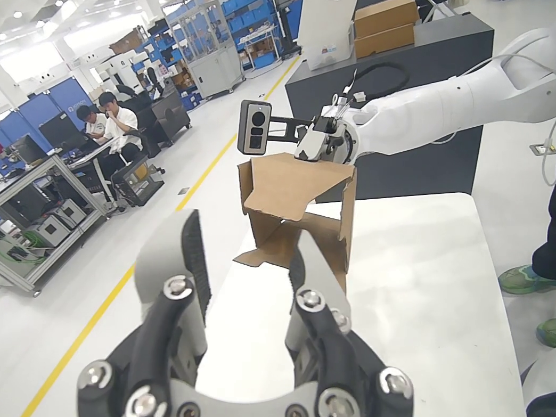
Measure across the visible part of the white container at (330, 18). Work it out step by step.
Real span ≈ 19.8 cm
Edges: (301, 10), (353, 16)
Apparent span = √((353 - 301)² + (16 - 10)²) = 52 px
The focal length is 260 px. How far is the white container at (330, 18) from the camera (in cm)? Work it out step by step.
Distance = focal length × real span / apparent span = 260 × 19.8 / 52 = 99.0 cm
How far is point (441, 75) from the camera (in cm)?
87.3
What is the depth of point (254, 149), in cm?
34.4
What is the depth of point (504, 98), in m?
0.329
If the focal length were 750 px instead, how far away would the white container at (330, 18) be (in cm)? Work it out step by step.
Distance = focal length × real span / apparent span = 750 × 19.8 / 52 = 285.6 cm
